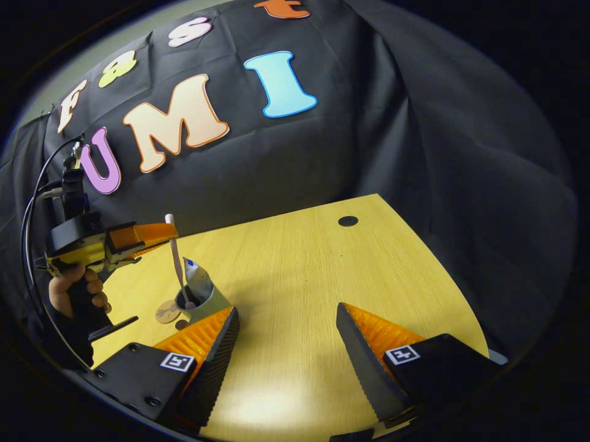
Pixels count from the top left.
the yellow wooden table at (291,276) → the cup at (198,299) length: 178 millimetres
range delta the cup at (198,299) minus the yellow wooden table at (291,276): -117 millimetres
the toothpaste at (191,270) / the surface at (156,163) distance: 564 millimetres
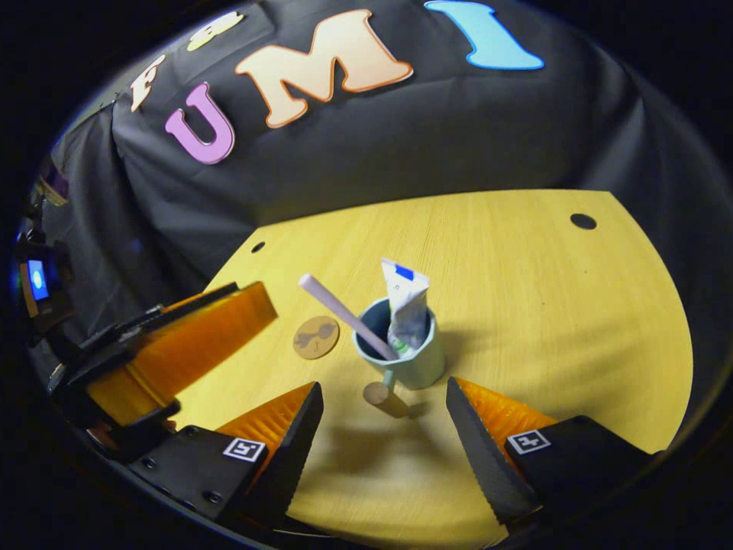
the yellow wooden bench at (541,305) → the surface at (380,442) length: 263 millimetres
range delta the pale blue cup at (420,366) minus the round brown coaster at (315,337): -159 millimetres
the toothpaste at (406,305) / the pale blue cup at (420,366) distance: 70 millimetres
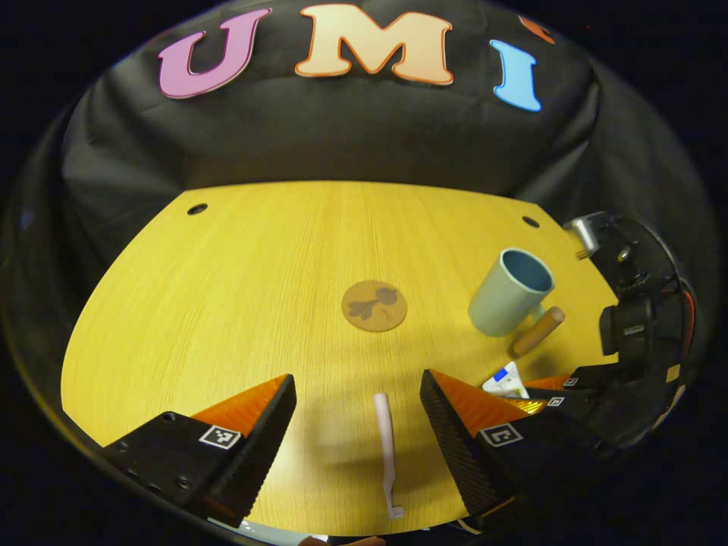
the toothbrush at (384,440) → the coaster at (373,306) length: 171 millimetres
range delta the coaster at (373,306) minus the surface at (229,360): 66 millimetres
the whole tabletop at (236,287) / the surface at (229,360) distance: 115 millimetres
